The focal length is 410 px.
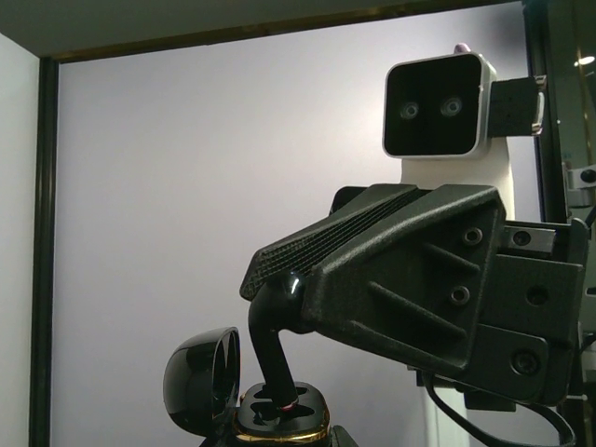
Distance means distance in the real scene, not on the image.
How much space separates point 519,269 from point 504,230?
0.055ft

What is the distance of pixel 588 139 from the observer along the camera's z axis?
237.7cm

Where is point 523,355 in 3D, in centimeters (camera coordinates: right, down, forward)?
(7.2, 4.2, 13.1)

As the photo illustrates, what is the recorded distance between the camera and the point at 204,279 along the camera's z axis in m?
0.814

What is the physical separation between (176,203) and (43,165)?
318 millimetres

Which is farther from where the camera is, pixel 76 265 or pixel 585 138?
pixel 585 138

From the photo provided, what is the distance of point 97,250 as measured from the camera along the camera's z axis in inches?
33.63

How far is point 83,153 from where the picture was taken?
0.884 metres

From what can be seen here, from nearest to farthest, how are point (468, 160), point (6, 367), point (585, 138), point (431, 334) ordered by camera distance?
point (431, 334) → point (468, 160) → point (6, 367) → point (585, 138)

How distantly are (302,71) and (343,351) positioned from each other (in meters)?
0.564

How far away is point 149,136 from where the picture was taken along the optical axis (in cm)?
86.7

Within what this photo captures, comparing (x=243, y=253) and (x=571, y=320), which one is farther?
(x=243, y=253)

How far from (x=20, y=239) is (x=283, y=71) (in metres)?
0.646

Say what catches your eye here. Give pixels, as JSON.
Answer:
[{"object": "open charging case", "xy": [204, 380]}]

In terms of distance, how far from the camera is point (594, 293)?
65.0 centimetres

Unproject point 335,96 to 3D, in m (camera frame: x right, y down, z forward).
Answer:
(0.075, -0.256, 0.820)

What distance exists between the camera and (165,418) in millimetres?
792

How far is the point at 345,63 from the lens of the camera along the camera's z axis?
0.825 metres
